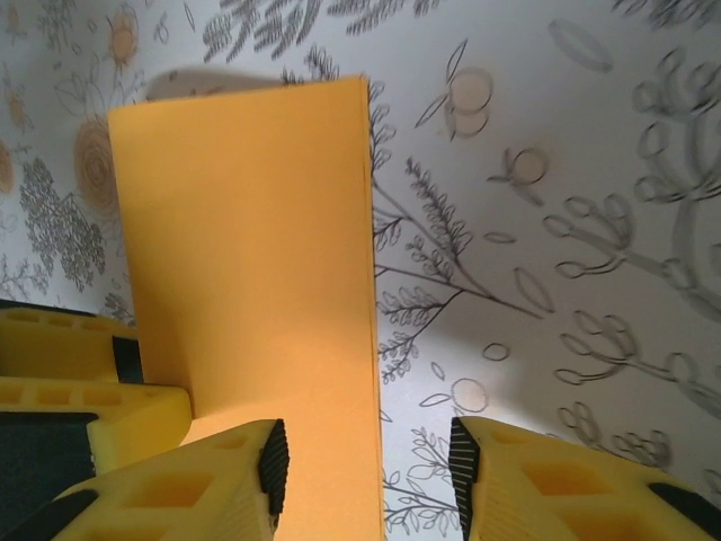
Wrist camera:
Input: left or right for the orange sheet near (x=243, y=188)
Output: Pretty sure it's left.
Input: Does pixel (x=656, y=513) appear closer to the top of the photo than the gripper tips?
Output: No.
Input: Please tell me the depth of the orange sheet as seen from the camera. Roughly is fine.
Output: Maybe 13 centimetres.
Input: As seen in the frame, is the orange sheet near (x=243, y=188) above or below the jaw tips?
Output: In the frame, the orange sheet near (x=243, y=188) is above the jaw tips.
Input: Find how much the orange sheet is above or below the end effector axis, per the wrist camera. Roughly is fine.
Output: Looks like 4 centimetres up.
